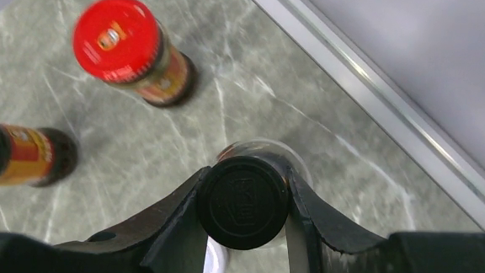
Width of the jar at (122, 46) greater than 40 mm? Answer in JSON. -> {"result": true}
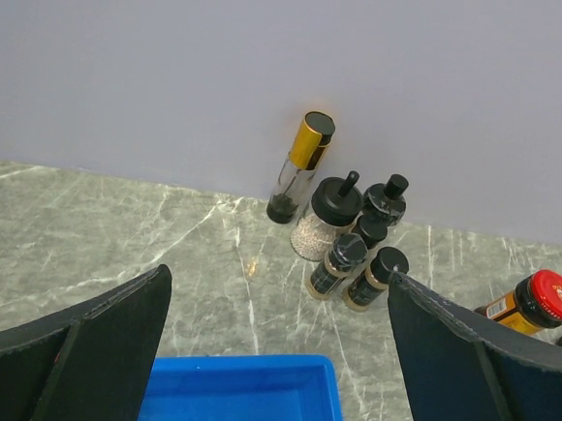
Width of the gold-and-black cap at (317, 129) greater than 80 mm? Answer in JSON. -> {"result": false}
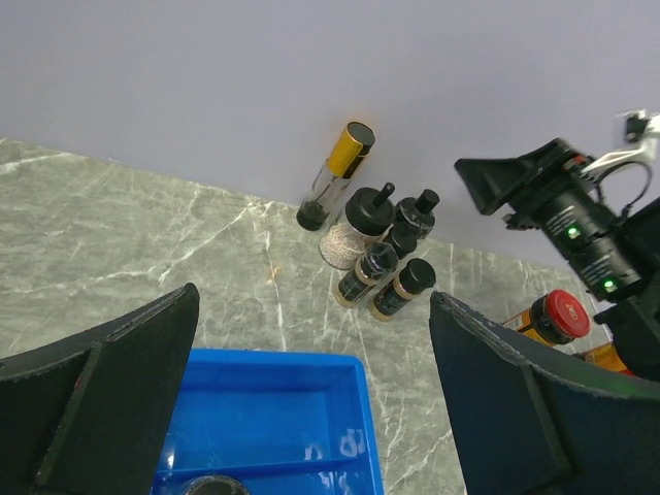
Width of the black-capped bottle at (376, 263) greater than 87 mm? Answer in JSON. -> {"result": false}
